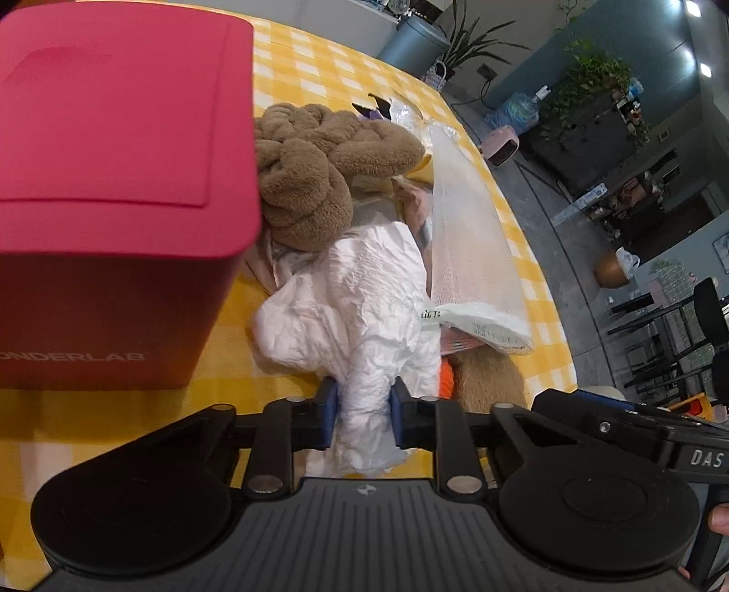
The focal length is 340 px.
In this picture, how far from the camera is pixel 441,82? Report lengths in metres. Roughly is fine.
approx. 1.5 meters
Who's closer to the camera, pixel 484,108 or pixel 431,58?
pixel 431,58
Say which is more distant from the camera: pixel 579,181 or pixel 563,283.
pixel 579,181
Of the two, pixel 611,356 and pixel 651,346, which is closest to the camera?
pixel 611,356
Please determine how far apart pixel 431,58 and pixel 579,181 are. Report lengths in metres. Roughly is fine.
approx. 2.5 meters
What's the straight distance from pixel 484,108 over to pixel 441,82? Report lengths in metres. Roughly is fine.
approx. 0.9 meters
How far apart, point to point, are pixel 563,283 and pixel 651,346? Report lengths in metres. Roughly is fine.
approx. 1.8 meters
